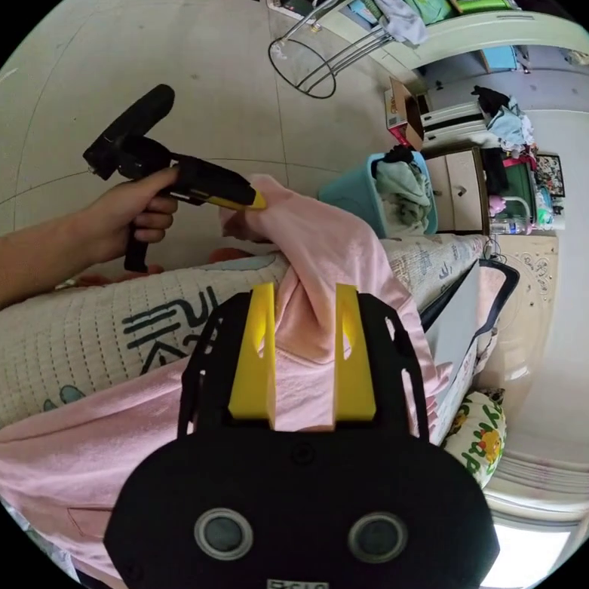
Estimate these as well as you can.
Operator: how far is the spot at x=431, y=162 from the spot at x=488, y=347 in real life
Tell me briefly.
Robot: Going straight from the spot at x=488, y=347 to the spot at x=431, y=162 covers 1.455 m.
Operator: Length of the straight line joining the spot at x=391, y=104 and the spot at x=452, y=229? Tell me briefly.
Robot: The real-world distance between the spot at x=391, y=104 and the spot at x=452, y=229 is approximately 1.009 m.
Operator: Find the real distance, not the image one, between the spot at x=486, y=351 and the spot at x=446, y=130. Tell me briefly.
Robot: Taking depth into account, the spot at x=486, y=351 and the spot at x=446, y=130 are 1.712 m apart.
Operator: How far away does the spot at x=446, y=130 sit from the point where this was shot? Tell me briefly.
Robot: The camera is separated from the spot at x=446, y=130 by 1.000 m.
